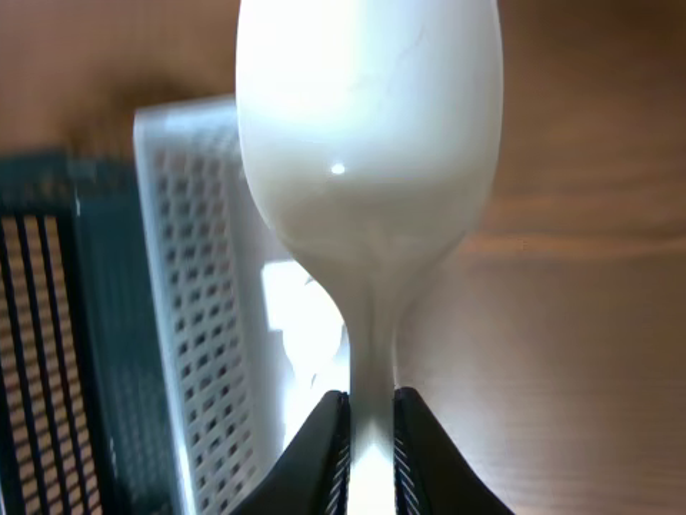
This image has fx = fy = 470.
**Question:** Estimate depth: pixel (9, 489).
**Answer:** About 29.3 centimeters

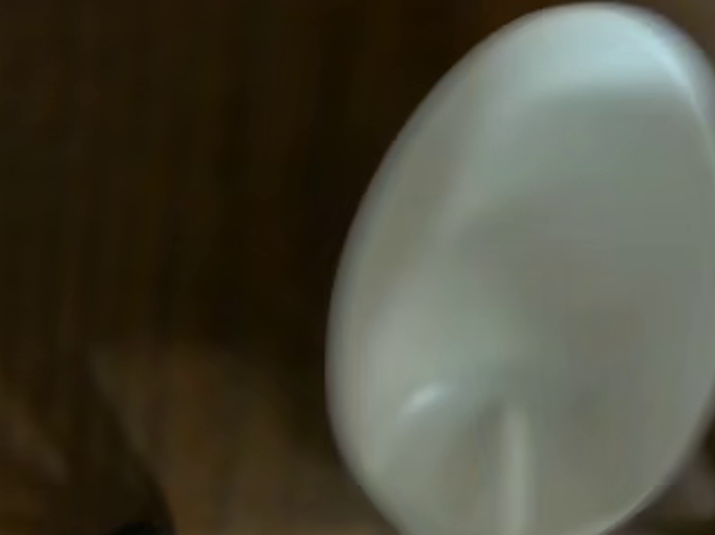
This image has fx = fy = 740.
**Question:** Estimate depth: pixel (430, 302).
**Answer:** About 7.3 centimeters

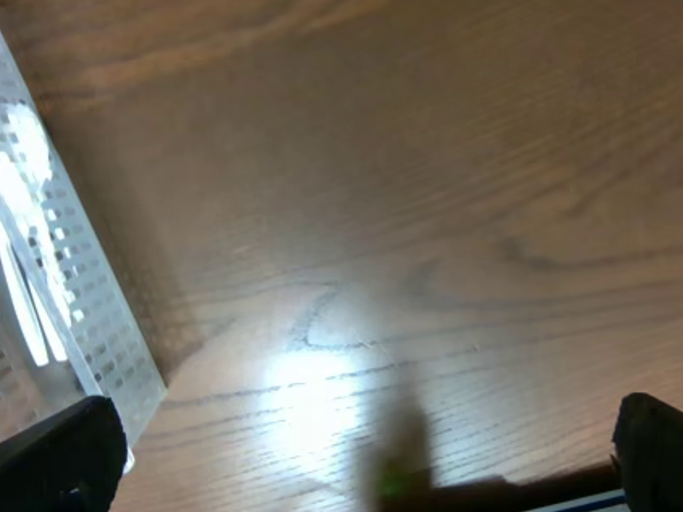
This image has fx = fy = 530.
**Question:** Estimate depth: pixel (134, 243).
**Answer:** About 40.1 centimeters

